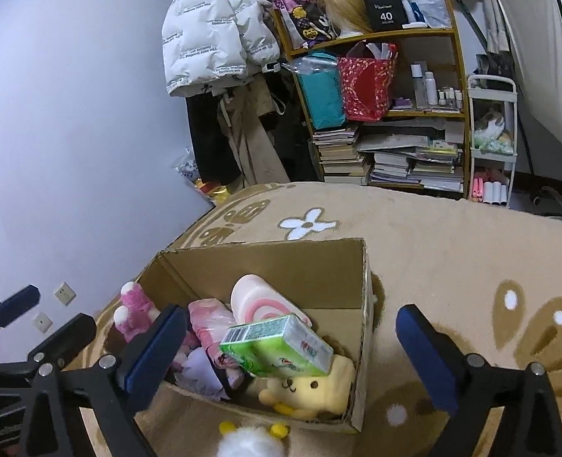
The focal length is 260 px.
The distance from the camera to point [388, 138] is 97.8 centimeters.
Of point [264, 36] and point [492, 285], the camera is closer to point [492, 285].
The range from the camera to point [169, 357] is 8.7 centimeters.
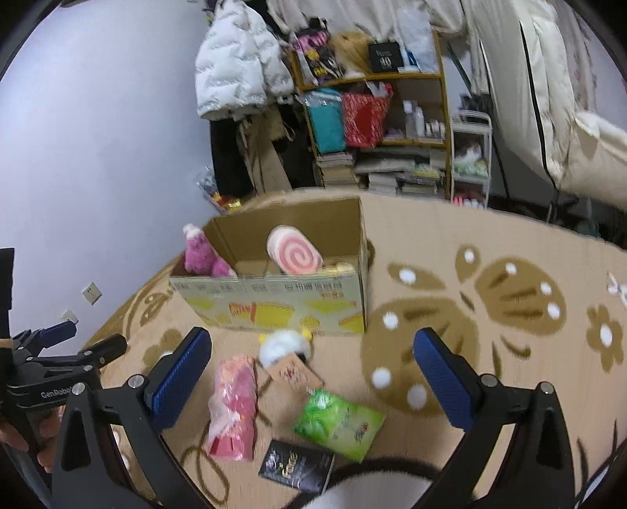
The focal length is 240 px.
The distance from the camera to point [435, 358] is 8.1 centimeters.
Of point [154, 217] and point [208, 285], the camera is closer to point [208, 285].
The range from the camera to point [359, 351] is 27.0 centimeters.
